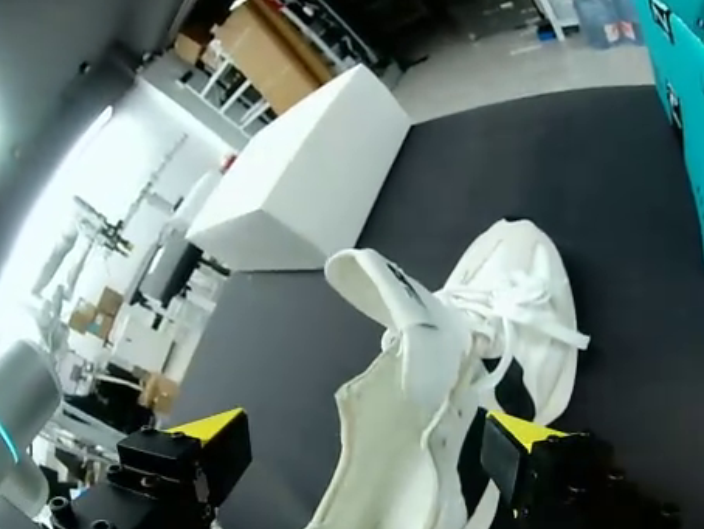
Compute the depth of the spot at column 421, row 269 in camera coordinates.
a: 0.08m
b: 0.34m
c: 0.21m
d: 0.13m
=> b: 0.34m
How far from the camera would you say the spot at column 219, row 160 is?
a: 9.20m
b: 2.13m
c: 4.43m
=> c: 4.43m
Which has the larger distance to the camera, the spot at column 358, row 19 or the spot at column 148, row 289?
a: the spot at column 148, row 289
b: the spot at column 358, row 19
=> b: the spot at column 358, row 19
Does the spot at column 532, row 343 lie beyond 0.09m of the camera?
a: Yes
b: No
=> a: Yes
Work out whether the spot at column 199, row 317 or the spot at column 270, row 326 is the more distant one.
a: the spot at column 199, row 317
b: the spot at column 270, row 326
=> a: the spot at column 199, row 317
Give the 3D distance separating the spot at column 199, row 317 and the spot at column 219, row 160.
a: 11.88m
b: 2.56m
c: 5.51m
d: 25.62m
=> b: 2.56m
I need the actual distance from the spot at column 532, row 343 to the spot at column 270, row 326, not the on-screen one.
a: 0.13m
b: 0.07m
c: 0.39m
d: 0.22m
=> c: 0.39m
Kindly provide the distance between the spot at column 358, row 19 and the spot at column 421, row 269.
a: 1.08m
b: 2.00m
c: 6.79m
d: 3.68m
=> d: 3.68m
